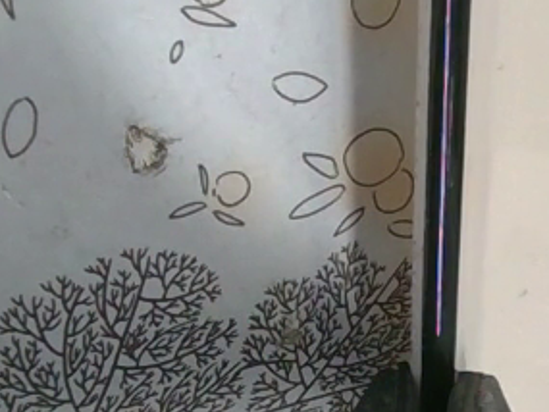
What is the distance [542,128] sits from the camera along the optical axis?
0.147 metres

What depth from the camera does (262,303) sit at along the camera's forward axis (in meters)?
0.134

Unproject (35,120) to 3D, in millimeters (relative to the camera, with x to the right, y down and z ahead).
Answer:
(-29, -10, 113)

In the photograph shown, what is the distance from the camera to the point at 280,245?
133mm

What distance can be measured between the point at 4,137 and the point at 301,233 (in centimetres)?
4.5

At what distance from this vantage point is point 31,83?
0.112 meters

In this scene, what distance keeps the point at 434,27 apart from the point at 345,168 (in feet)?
0.087

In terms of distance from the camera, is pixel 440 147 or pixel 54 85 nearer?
pixel 54 85

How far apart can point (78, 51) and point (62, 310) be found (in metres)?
0.035

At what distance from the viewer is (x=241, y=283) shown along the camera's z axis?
132mm

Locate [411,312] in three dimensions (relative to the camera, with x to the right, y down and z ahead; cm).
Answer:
(2.5, 1.9, 14.8)

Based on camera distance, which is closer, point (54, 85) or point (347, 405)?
point (54, 85)

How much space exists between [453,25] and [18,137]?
0.065 m

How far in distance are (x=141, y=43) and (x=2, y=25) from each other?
0.016 m

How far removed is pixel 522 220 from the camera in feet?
0.495

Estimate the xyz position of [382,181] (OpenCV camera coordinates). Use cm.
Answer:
(1.8, -0.4, 13.8)

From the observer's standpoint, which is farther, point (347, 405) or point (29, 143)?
point (347, 405)

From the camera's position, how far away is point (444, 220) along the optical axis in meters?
0.137

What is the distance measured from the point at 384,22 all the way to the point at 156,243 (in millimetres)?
48

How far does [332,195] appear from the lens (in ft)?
0.440

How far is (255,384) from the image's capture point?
0.137 metres
